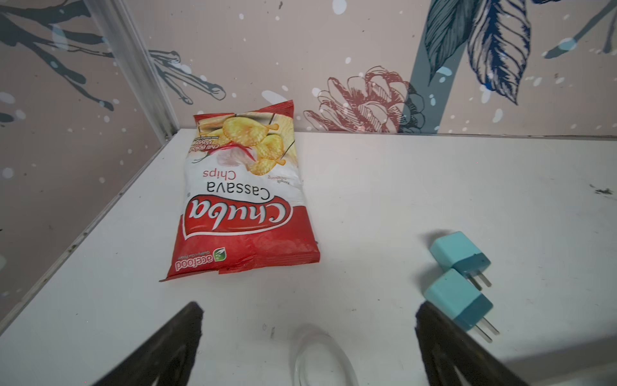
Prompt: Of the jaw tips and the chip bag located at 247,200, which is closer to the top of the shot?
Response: the chip bag located at 247,200

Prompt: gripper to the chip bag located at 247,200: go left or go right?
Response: left

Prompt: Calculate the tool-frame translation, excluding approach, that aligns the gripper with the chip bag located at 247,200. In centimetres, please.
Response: 7.7 cm left, then 5.8 cm down

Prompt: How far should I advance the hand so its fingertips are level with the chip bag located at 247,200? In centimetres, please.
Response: 19.5 cm

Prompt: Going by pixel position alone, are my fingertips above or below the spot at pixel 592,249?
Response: below

